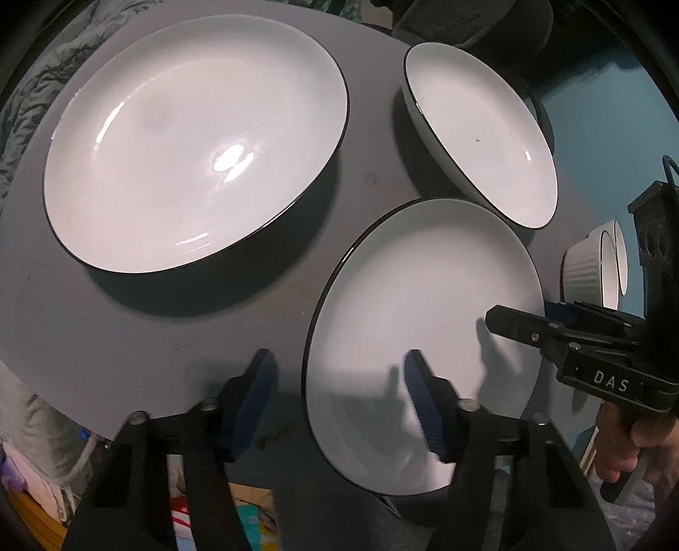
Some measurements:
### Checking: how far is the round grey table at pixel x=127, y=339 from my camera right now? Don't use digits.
twelve centimetres

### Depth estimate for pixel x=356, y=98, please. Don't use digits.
seventeen centimetres

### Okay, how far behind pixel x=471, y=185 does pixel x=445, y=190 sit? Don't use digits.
five centimetres

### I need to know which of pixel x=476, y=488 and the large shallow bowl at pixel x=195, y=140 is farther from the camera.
the large shallow bowl at pixel x=195, y=140

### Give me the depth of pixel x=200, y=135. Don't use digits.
thirteen centimetres

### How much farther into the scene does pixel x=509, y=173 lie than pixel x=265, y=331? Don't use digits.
three centimetres

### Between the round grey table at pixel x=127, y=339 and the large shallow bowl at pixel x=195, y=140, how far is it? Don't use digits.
thirteen centimetres

